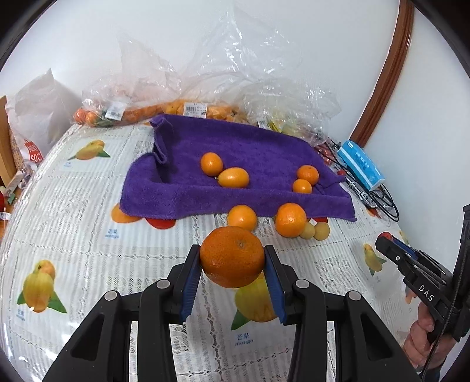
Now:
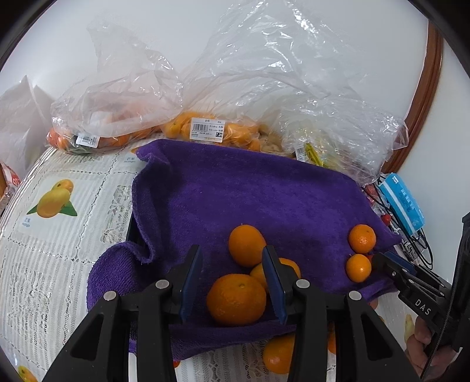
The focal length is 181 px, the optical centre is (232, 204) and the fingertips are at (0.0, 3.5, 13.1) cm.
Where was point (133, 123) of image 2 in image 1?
[148, 103]
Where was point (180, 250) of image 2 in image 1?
[179, 167]
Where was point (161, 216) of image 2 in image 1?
[168, 152]
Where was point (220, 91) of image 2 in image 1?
[203, 84]
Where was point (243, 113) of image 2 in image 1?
[219, 98]
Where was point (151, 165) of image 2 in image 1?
[163, 124]
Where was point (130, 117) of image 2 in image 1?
[146, 100]
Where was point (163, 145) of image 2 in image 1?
[167, 117]
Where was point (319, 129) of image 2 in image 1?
[273, 105]
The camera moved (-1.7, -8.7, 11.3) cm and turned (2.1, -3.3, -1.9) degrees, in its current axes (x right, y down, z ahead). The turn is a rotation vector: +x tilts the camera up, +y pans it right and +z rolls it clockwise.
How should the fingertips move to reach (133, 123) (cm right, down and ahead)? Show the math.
Match in image 1: (148, 103)
Lens distortion: too large to triangulate
Depth by eye ≈ 17.1 cm
Right of the camera ≈ -11.4 cm
Down from the camera ≈ -9.3 cm
Offset = (right, down, depth) - fingertips = (-11.4, -9.3, 17.1) - (0.0, 3.5, 13.1) = (-11.4, -12.8, 4.0) cm
Between the fingers? no
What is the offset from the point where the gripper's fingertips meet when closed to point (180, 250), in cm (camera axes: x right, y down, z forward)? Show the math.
Match in image 1: (179, 167)
Lens distortion: small
Without the rotation = (179, 167) rotated by (-2.1, 3.3, 1.9) degrees = (192, 173)
Disparity in y = 173 - 250 = -77 px
Pixels from centre = 173 - 204 = -31 px
Depth = (focal length · move down - pixels from centre · move ahead) / disparity = (181 · (-8.7) - (-31) · 11.3) / (-77) = (-1574.7 - (-350.3)) / (-77) = -1224.4 / (-77) = 15.9 cm
Right of the camera ≈ -4.7 cm
Down from the camera ≈ 4.2 cm
Offset = (right, down, depth) - fingertips = (-4.7, 4.2, 15.9) - (0.0, 3.5, 13.1) = (-4.7, 0.7, 2.8) cm
Between the fingers? no
